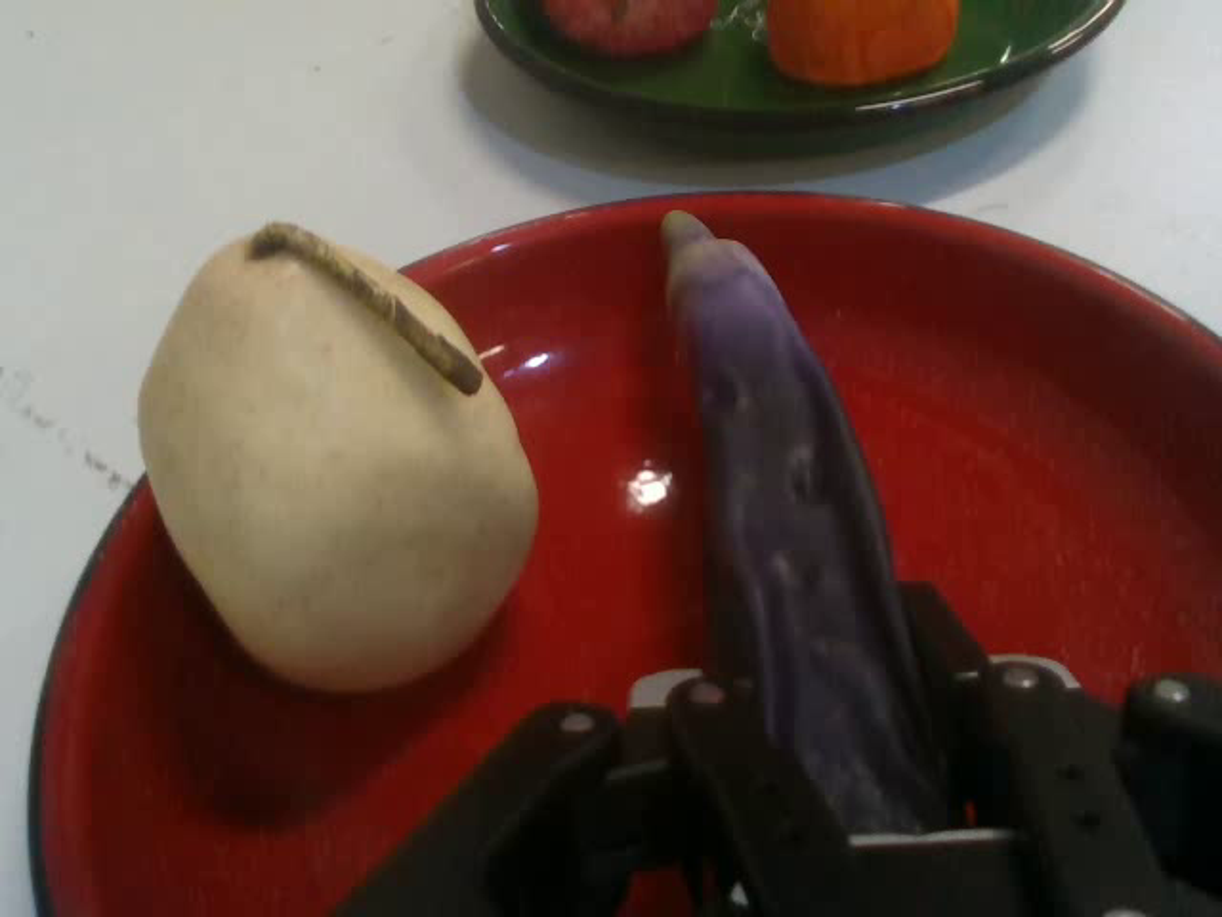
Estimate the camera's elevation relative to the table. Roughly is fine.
The camera is at 0.21 metres.
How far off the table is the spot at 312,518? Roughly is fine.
Its height is 0.06 metres.
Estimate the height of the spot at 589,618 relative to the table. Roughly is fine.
Its height is 0.00 metres.
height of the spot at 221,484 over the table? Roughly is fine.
It's 0.07 metres up.
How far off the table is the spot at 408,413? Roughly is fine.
It's 0.07 metres up.
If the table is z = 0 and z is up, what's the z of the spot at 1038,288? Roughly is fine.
Its height is 0.03 metres.
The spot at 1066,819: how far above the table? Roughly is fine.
Its height is 0.11 metres.
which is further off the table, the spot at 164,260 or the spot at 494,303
It's the spot at 494,303.
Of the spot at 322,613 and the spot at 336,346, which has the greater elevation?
It's the spot at 336,346.
